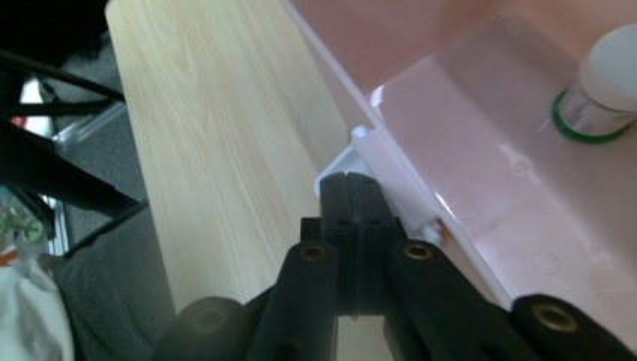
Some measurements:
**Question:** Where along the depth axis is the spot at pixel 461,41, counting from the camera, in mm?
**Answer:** ~232 mm

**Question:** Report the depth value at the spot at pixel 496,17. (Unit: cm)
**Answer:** ~23.0 cm

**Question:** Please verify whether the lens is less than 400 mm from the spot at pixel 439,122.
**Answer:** yes

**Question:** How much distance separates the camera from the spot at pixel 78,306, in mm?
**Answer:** ~330 mm

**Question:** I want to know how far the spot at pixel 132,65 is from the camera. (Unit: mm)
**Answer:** ~333 mm

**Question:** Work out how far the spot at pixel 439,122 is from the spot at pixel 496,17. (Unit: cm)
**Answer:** ~9.0 cm

